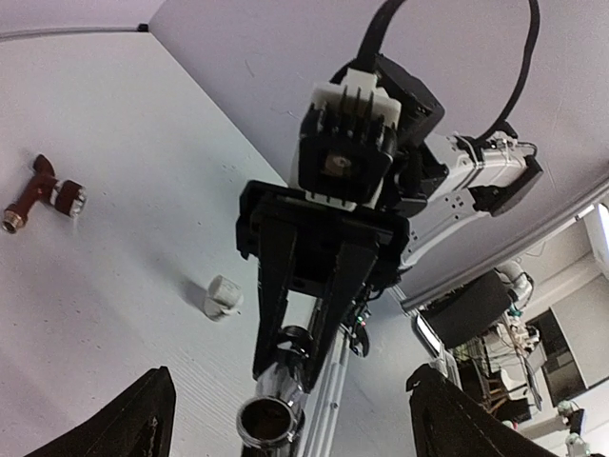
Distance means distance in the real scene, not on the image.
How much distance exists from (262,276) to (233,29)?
695mm

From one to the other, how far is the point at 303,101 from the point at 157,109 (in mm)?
322

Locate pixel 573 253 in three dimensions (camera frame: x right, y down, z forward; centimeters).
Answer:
(468.5, 52.0, 407.3)

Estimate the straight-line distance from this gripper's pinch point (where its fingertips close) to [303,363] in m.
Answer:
0.050

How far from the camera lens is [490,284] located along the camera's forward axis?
4.388 feet

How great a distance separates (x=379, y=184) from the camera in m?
0.137

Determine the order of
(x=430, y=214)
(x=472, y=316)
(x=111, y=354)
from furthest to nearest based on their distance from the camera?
(x=472, y=316) > (x=430, y=214) > (x=111, y=354)

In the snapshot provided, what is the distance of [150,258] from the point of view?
0.376m

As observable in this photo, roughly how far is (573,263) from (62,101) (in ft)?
20.988

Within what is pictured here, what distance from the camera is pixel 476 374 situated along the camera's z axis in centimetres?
143.6

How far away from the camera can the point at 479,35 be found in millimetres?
532

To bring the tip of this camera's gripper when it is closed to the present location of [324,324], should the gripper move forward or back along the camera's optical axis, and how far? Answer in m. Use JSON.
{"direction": "forward", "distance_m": 0.057}

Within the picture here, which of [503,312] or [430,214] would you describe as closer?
[430,214]

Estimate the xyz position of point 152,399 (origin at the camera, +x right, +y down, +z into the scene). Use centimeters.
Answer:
(-4.2, 5.1, 7.9)

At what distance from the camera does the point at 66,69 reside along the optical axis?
39.7 cm

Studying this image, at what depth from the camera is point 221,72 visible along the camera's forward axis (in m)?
0.704

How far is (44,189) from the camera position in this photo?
27.7 centimetres

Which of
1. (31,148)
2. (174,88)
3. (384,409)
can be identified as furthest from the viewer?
(174,88)

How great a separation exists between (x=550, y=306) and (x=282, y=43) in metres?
6.217

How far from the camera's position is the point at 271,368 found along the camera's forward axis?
13.6 cm

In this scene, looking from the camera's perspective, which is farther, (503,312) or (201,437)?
(503,312)

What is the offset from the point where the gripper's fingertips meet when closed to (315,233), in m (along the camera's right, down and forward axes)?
(0.010, -0.046, 0.081)

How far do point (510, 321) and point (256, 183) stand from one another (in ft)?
10.446

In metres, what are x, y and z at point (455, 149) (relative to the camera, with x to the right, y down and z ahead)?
(0.172, -0.079, 0.316)

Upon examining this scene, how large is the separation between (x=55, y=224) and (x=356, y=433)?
1.757ft

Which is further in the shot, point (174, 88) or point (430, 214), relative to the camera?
point (174, 88)

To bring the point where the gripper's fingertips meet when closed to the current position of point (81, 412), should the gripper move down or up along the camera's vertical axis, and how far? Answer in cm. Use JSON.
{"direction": "down", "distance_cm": 12.2}
